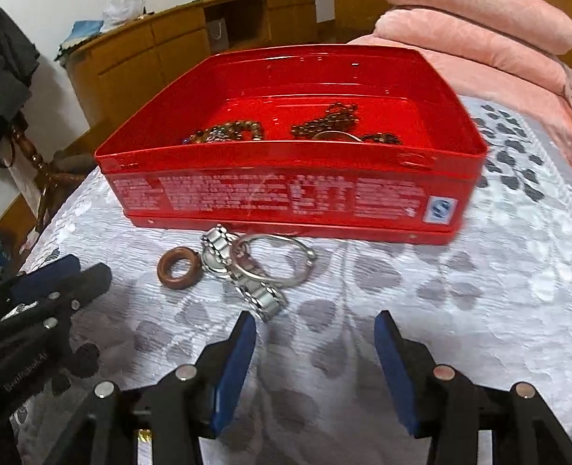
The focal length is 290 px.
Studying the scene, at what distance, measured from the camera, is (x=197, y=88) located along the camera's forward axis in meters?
0.29

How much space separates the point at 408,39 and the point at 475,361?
0.91 m

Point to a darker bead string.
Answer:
[328,121]

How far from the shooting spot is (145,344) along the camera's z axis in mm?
144

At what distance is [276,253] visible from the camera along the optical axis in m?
0.18

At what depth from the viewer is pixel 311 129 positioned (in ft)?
0.82

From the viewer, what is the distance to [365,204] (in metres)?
0.15

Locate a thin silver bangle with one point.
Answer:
[286,259]

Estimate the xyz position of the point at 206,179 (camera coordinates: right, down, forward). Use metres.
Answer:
(-0.046, -0.031, 0.159)

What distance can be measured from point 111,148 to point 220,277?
0.427ft

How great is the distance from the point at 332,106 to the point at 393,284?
0.19 m

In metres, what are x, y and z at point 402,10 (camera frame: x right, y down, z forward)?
(0.334, -0.704, 0.648)

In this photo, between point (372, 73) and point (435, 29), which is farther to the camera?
point (435, 29)

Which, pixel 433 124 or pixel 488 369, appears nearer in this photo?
pixel 488 369

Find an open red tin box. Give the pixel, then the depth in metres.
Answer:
[286, 196], 0.158 metres

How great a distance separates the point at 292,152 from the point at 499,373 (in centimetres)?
15.5

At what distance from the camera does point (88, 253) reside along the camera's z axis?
0.657 feet

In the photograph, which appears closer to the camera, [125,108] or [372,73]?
[372,73]

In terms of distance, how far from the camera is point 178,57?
4.513 ft

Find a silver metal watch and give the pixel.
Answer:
(248, 278)

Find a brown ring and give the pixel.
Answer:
(180,269)

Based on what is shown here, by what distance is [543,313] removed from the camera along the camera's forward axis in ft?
0.38
